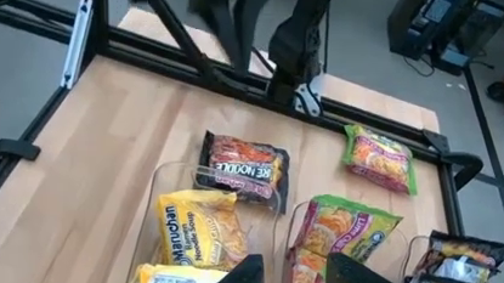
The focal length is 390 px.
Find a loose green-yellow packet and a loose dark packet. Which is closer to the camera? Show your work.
Loose green-yellow packet: pixel (381, 158), depth ≈ 73.6 cm
Loose dark packet: pixel (244, 167), depth ≈ 63.4 cm
Depths: 63.4 < 73.6
Closer: loose dark packet
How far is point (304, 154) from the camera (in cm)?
73.4
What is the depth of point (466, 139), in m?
2.42
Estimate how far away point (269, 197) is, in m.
0.63
